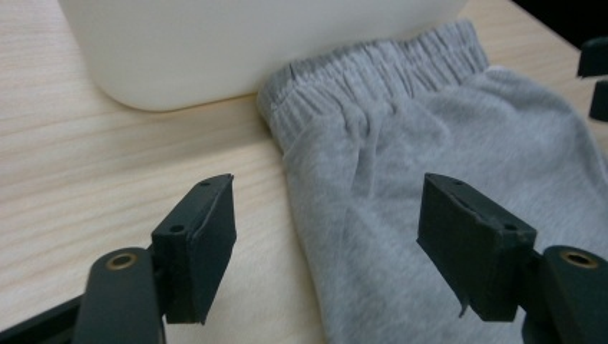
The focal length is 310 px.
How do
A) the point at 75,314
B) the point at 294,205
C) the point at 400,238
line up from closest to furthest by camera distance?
1. the point at 75,314
2. the point at 400,238
3. the point at 294,205

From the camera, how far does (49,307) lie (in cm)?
11.3

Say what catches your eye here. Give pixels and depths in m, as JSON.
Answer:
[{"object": "white tub", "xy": [217, 49], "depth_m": 0.150}]

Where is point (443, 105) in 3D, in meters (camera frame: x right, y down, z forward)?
(0.077, -0.037, 0.172)

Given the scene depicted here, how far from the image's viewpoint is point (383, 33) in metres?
0.203

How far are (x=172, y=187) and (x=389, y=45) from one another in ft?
0.501

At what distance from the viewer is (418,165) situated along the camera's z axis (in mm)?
154

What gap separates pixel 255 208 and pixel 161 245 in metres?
0.090

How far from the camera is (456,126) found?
0.553 ft

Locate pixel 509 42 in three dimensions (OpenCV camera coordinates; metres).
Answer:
(0.228, -0.145, 0.343)

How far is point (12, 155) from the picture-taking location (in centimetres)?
14.1

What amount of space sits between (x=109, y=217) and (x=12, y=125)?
0.071m

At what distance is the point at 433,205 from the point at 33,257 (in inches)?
5.81

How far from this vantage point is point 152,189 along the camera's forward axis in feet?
0.485

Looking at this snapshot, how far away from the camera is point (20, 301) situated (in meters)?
0.112

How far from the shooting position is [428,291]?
0.355ft

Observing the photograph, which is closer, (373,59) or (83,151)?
(83,151)

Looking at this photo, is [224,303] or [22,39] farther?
[22,39]
